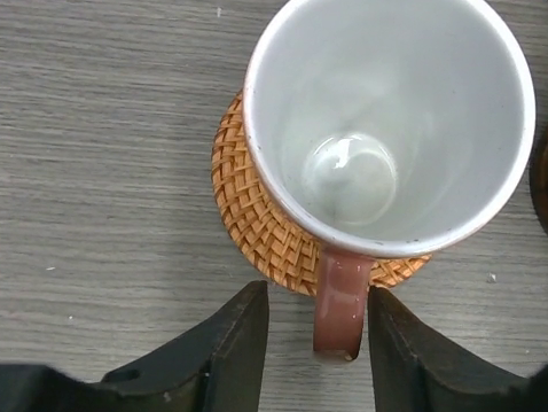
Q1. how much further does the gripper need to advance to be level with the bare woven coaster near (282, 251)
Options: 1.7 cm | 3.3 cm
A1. 3.3 cm

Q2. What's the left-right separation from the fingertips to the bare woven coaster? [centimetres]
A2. Left by 1.4 cm

